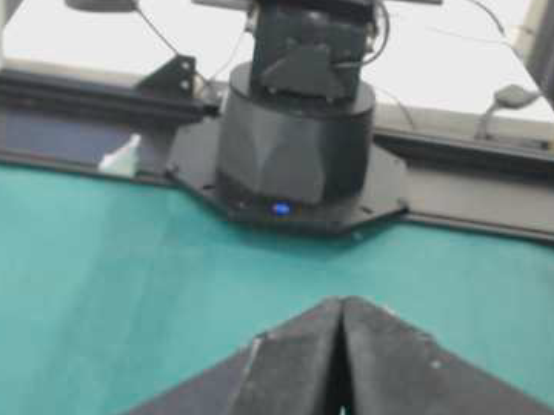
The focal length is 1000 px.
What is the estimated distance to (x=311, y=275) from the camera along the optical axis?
2.103 ft

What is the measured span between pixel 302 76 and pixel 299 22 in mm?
36

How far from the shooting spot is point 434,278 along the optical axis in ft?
2.225

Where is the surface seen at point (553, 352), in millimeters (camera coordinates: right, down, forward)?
(173, 91, 614)

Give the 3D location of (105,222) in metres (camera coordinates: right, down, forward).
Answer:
(-0.115, 0.010, 0.683)

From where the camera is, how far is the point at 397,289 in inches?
25.87

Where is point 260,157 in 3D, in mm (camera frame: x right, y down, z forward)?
(-11, -33, 680)

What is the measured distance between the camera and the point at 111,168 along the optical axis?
0.745 metres

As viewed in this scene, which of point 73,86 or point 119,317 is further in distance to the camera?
point 73,86

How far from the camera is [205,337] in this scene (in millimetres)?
564

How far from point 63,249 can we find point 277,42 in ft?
0.617

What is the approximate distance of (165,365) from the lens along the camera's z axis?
0.538 m

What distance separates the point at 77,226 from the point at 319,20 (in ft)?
0.686

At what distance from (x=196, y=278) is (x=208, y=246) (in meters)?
0.043

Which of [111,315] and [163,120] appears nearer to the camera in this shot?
[111,315]

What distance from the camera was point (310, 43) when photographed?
634mm

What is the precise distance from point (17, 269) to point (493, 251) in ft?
1.090

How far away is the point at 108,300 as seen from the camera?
0.594 meters

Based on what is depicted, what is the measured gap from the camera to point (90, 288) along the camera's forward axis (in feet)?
1.987

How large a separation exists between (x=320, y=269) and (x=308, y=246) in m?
0.029

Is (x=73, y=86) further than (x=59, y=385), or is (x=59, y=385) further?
(x=73, y=86)
